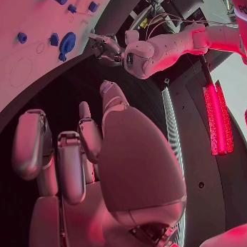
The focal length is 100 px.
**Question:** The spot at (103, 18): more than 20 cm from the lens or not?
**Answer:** Yes

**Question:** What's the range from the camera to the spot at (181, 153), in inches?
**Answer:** About 53.8 in

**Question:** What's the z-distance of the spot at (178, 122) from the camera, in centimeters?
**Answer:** About 173.9 cm

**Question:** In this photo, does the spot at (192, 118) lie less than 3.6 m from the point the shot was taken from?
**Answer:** Yes

